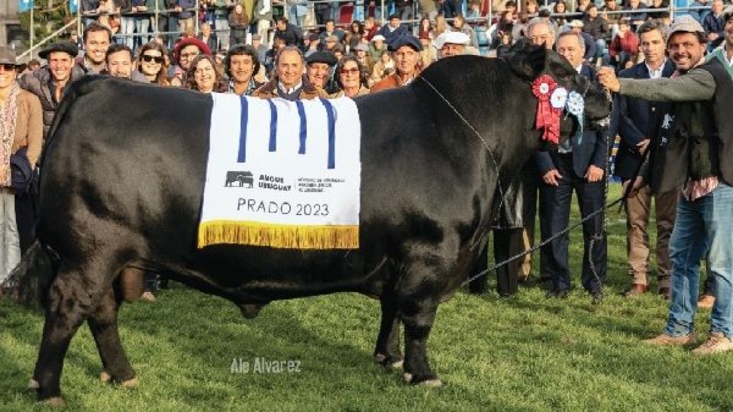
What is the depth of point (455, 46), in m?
10.289
